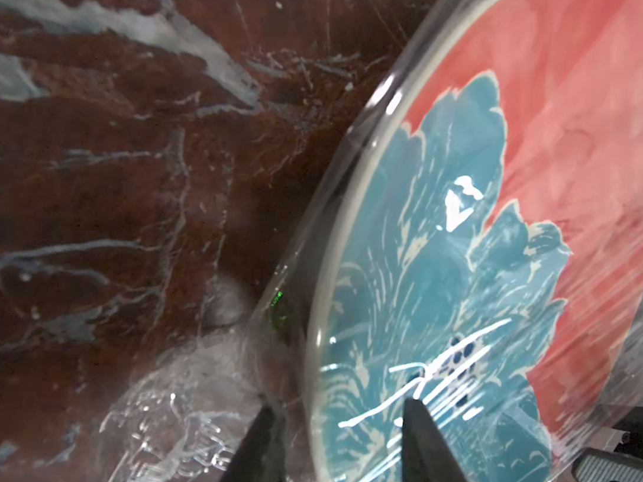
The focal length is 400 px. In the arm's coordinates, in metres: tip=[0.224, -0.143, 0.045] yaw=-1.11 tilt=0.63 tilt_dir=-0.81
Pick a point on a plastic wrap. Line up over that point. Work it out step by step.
Plastic wrap: at (173, 430)
Where the gripper would land: (275, 339)
Offset right in the image ≈ -0.032 m
Offset up in the image ≈ -0.015 m
Image right, in the arm's axes = (cos(yaw), sin(yaw)) = (cos(-1.11), sin(-1.11)) = (0.445, -0.896)
Image up, in the arm's axes = (-sin(yaw), cos(yaw)) = (0.896, 0.445)
Move = offset right · image right + offset up · image up = -0.032 · (0.445, -0.896) + (-0.015) · (0.896, 0.445) = (-0.028, 0.022) m
Target = tip + move = (0.224, -0.143) + (-0.028, 0.022) = (0.196, -0.121) m
Distance to move = √((-0.028)² + 0.022²) = 0.036 m
Lined up before moving (within 0.02 m)? 0.036 ≥ 0.02, so no
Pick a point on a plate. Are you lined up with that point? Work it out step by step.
Plate: at (493, 252)
Where the gripper would land: (275, 339)
Offset right in the image ≈ 0.078 m
Offset up in the image ≈ 0.015 m
Image right, in the arm's axes = (cos(yaw), sin(yaw)) = (cos(-1.11), sin(-1.11)) = (0.445, -0.896)
Image up, in the arm's axes = (-sin(yaw), cos(yaw)) = (0.896, 0.445)
Move = offset right · image right + offset up · image up = 0.078 · (0.445, -0.896) + 0.015 · (0.896, 0.445) = (0.048, -0.063) m
Target = tip + move = (0.224, -0.143) + (0.048, -0.063) = (0.272, -0.206) m
Distance to move = √(0.048² + (-0.063)²) = 0.079 m
Lined up (within 0.02 m)? 0.079 ≥ 0.02, so no
